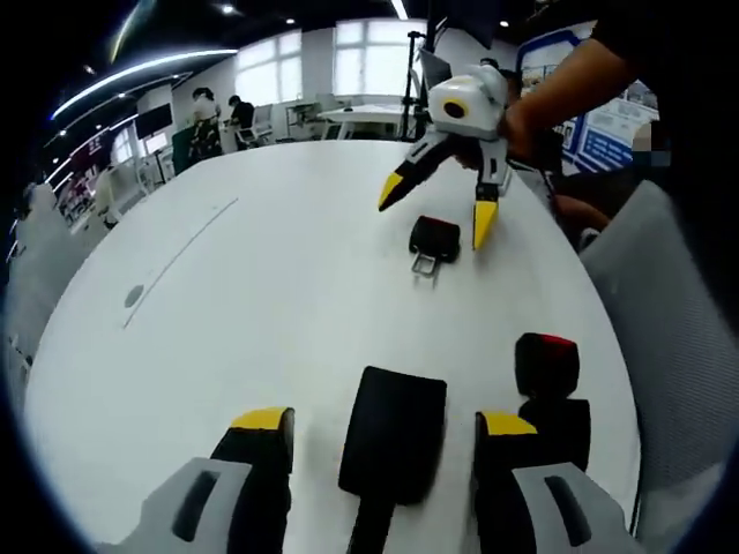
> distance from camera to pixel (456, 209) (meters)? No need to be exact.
Close to 0.35 m.
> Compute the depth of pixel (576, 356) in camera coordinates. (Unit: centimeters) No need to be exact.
Maybe 14 cm.
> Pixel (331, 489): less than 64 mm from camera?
No.
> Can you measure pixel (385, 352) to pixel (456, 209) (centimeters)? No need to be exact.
That's roughly 27 cm.
